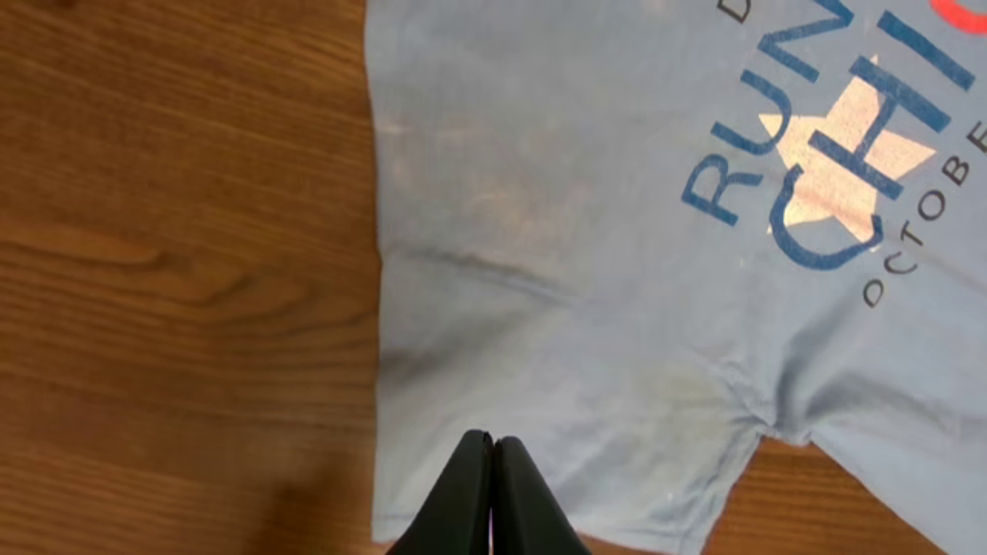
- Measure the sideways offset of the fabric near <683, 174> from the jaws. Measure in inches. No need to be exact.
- Probably 3 in to the right.
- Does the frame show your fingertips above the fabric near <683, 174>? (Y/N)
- N.
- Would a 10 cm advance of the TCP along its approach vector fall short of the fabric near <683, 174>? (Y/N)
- Y.
